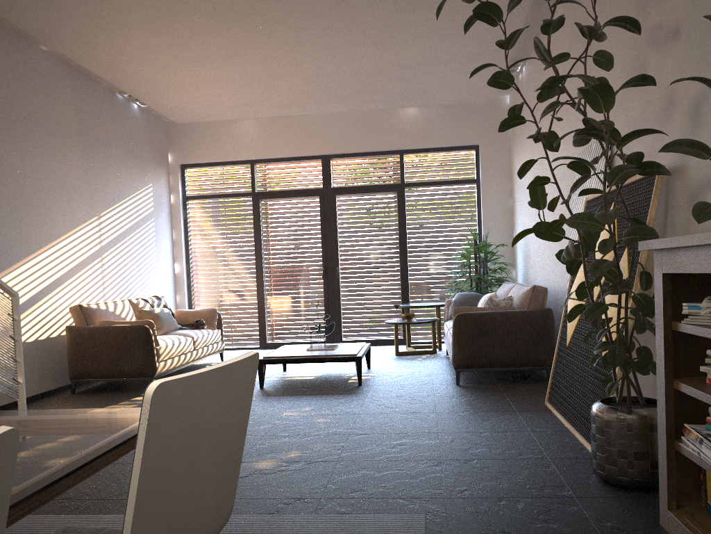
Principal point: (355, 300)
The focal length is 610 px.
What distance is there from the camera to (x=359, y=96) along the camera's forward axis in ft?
26.6

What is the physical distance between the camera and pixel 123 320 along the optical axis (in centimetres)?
680

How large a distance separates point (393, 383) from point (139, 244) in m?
4.30

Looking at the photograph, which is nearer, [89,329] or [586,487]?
[586,487]

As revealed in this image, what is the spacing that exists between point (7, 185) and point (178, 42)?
6.92ft

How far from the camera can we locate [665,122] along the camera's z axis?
3367 mm

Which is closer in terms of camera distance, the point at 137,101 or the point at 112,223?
the point at 112,223

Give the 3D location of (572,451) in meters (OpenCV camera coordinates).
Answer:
(1.27, 0.88, 3.59)

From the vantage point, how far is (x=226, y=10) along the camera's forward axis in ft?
17.5

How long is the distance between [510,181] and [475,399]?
4710 mm

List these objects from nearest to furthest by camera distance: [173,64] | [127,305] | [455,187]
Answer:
[173,64], [127,305], [455,187]

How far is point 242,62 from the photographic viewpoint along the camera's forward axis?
662 cm

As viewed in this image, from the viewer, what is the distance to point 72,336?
616 cm

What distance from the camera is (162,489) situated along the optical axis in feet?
3.65

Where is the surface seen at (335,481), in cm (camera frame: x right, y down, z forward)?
(-11, 95, 325)

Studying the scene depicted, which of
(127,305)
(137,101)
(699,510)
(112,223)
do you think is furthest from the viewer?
(137,101)

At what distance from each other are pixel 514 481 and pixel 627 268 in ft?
4.56

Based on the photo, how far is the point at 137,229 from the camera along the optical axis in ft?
27.2

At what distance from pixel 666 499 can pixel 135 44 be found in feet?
19.4

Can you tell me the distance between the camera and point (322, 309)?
9469 mm

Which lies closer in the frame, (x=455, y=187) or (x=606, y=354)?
(x=606, y=354)

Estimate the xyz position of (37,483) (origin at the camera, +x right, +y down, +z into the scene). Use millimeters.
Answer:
(-604, 346, 1167)

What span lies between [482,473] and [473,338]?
101 inches
